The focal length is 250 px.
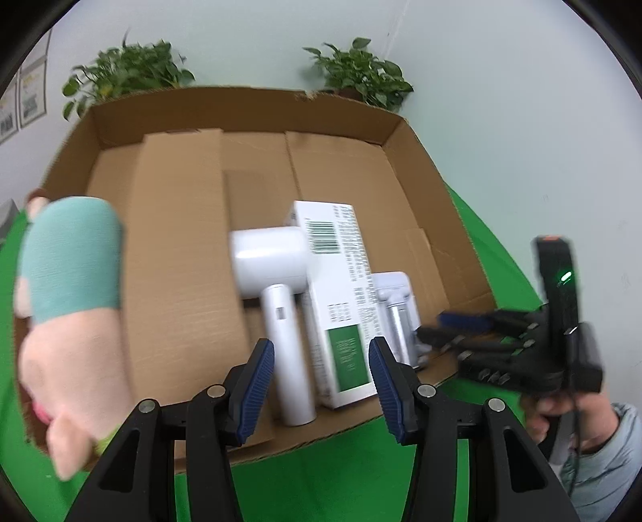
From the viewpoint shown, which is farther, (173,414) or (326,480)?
(326,480)

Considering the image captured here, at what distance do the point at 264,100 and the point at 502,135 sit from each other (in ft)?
2.067

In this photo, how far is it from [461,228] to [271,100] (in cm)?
26.6

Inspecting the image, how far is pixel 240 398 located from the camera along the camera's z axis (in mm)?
74

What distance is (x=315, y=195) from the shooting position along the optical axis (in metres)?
0.271

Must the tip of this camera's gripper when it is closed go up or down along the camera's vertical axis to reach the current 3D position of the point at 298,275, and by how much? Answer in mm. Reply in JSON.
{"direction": "up", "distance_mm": 38}

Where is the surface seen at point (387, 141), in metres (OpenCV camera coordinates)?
(0.101, -0.209, 0.325)

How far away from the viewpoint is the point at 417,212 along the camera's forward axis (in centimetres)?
29.5

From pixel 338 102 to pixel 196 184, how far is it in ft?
0.712

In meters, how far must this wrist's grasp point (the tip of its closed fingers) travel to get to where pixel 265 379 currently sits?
0.041

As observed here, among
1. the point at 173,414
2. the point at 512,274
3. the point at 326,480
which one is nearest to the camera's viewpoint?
the point at 173,414

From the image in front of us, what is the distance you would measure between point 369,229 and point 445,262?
99mm

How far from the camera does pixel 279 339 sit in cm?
16.9

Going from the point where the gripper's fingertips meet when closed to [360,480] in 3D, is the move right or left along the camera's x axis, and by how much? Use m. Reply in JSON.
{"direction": "right", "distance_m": 0.035}

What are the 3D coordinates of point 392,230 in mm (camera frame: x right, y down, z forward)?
(89, -60, 292)

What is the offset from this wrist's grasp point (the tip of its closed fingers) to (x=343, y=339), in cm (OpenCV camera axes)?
(1.7, 1.1, 5.5)

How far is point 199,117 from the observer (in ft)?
0.721

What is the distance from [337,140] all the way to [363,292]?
239 mm

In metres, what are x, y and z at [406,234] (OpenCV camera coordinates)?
(0.109, -0.056, 0.297)

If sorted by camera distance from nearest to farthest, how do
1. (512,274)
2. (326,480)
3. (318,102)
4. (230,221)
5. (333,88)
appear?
(326,480) < (230,221) < (318,102) < (512,274) < (333,88)

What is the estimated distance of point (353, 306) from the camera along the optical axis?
0.198m

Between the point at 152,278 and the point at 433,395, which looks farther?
the point at 152,278

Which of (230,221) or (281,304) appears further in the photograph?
(230,221)

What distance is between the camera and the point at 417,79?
657 millimetres

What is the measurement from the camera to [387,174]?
0.329 metres

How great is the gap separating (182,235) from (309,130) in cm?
23.9

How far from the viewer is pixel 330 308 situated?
0.623 feet
